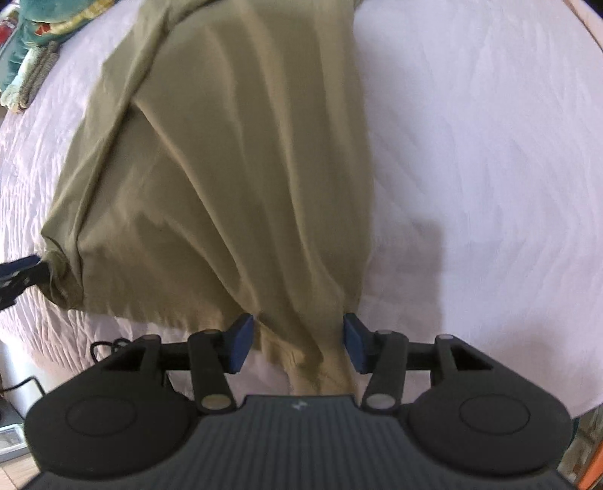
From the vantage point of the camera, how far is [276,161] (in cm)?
13.9

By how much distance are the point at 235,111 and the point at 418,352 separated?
0.15 meters

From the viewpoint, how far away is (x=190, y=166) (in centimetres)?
14.9

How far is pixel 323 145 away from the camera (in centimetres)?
13.0

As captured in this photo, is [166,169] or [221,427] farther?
[166,169]

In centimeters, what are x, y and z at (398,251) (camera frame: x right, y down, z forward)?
(5.9, -0.5, 17.2)

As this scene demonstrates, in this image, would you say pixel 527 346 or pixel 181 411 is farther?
pixel 527 346

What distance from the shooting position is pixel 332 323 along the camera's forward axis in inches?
5.45

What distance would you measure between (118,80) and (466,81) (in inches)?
11.42

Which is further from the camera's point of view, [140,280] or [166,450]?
[140,280]

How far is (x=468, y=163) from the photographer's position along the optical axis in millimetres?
155

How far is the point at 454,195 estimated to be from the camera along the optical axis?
0.16 m

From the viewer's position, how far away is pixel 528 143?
14.0 cm

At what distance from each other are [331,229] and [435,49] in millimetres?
167

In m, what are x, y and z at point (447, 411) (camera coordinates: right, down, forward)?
(0.030, 0.032, 0.048)

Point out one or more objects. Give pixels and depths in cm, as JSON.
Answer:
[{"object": "shirt", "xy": [211, 181], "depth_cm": 14.7}]

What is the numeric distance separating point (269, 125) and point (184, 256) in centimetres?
10.3

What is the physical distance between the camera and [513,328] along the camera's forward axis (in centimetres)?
15.2
